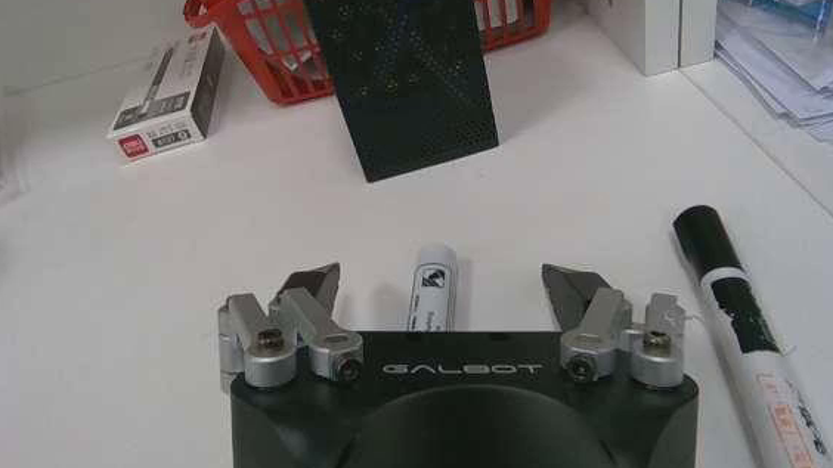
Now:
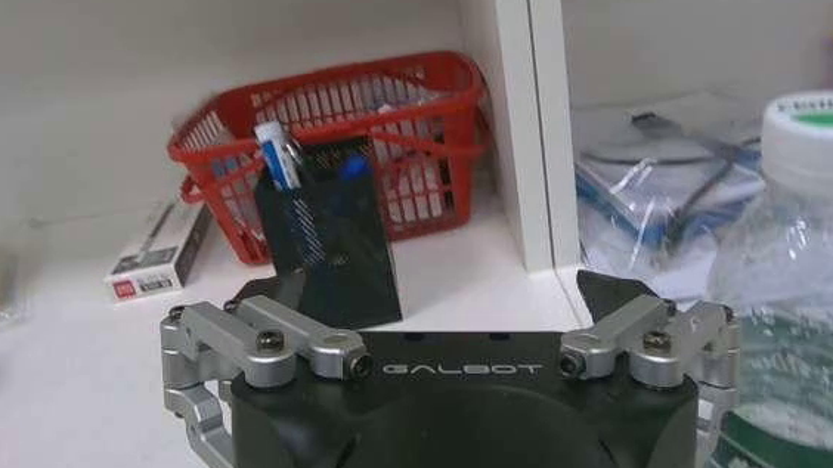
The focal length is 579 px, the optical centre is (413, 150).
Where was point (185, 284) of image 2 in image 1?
[206, 134]
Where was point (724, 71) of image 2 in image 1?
out of view
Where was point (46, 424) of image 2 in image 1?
[68, 306]
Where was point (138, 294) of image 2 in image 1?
[150, 151]
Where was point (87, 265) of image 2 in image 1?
[84, 125]
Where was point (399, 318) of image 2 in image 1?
[495, 143]
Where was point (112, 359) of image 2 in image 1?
[135, 226]
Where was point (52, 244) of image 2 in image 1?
[36, 109]
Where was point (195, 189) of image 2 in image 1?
[202, 10]
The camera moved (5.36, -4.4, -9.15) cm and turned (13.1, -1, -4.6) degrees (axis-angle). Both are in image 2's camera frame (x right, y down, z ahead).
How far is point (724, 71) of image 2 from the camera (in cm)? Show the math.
Same point in image 1: out of view, so can't triangulate
Estimated depth ≈ 60.9 cm
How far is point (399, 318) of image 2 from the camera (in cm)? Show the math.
Same point in image 1: (495, 143)
Lens distortion: small
Corrected for the turn = (495, 143) rotated by (-13.1, 1, 4.6) degrees = (502, 285)
Parallax in x = 502 − 399 = 103 px
Pixels from centre = 502 − 413 = 89 px
Depth = (focal length × move right − pixels from centre × move ahead) / parallax = (579 × 5.36 − 89 × (-9.15)) / 103 = (3103.44 − (-814.35)) / 103 = 3917.79 / 103 = 38.0 cm
